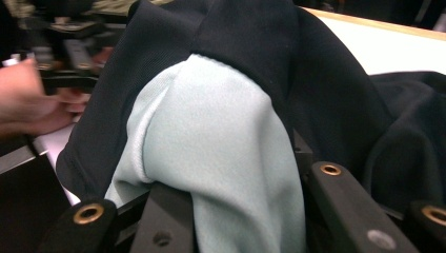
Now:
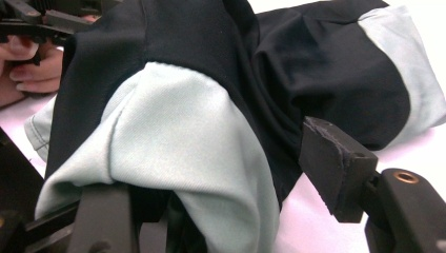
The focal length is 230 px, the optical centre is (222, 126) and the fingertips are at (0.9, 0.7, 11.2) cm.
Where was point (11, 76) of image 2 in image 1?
[67, 109]
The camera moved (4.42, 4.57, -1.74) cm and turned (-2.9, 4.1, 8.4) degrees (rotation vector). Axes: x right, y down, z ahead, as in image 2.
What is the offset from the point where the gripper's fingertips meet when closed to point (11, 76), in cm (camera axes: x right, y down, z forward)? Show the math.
In image 1: (67, 109)
Lens distortion: small
Corrected for the turn = (67, 109) rotated by (2.9, -4.1, -8.4) degrees = (40, 121)
Shift in y = 121 − 76 = 45 px
Pixels from centre = 121 − 126 = -5 px
Depth = (focal length × move down − pixels from centre × move ahead) ÷ shift = (230 × 4.57 − (-5) × (-1.74)) ÷ 45 = (1051.1 − 8.7) ÷ 45 = 1042.4 ÷ 45 = 23.2 cm
Right of the camera ≈ -21.6 cm
Down from the camera ≈ -5.1 cm
Offset = (right, down, depth) − fingertips = (-21.6, -5.1, 23.2) − (0.9, 0.7, 11.2) = (-22.5, -5.8, 12.0) cm
Is that point where the fingertips would close? no
